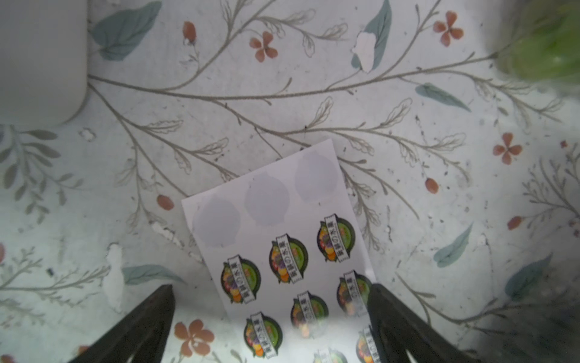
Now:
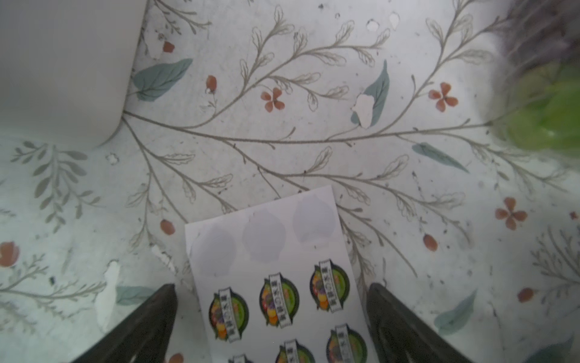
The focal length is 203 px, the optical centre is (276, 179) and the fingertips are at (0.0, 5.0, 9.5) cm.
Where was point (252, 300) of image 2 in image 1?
[262, 263]
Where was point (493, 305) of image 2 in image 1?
[486, 235]
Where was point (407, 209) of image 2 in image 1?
[410, 155]
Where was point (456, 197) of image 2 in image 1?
[457, 137]
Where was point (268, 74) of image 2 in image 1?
[255, 15]
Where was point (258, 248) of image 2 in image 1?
[262, 213]
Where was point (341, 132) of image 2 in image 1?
[341, 78]
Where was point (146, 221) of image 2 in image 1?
[140, 199]
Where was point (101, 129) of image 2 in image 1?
[67, 100]
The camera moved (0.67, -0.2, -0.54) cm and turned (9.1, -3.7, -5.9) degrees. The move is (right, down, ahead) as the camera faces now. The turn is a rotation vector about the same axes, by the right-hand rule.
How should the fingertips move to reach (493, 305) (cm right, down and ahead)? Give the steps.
In image 1: (486, 235)
Lens distortion: small
With the camera's turn undone = (486, 235) rotated by (-9.1, 3.7, 5.9) degrees = (522, 304)
Shift in x = 522 - 493 = 29 px
Pixels from centre = 522 - 276 = 246 px
Depth = (focal length * move right - pixels from centre * move ahead) / shift = (203 * 0.67 - 246 * (-0.54)) / 29 = (136.01 - (-132.84)) / 29 = 268.85 / 29 = 9.3 cm
Right of the camera: about 10.0 cm
Down from the camera: about 5.4 cm
Offset = (right, down, depth) - fingertips = (10.0, 5.4, 9.3) - (0.0, 5.0, 9.5) = (10.0, 0.4, -0.2) cm
Between the fingers? no
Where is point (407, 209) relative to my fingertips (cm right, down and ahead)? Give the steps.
In image 1: (410, 155)
Lens distortion: small
With the camera's turn undone = (410, 155) rotated by (-9.1, 3.7, 5.9) degrees = (430, 202)
Shift in x = 430 - 407 = 23 px
Pixels from centre = 430 - 276 = 154 px
Depth = (focal length * move right - pixels from centre * move ahead) / shift = (203 * 0.67 - 154 * (-0.54)) / 23 = (136.01 - (-83.16)) / 23 = 219.17 / 23 = 9.5 cm
Right of the camera = (x - centre x) * depth / focal length = (407 - 276) * 9.5 / 203 = 6.1 cm
Down from the camera = (y - centre y) * depth / focal length = (209 - 179) * 9.5 / 203 = 1.4 cm
Offset = (right, down, depth) - fingertips = (6.1, 1.4, 9.5) - (0.0, 5.0, 9.5) = (6.1, -3.6, 0.0) cm
Between the fingers? no
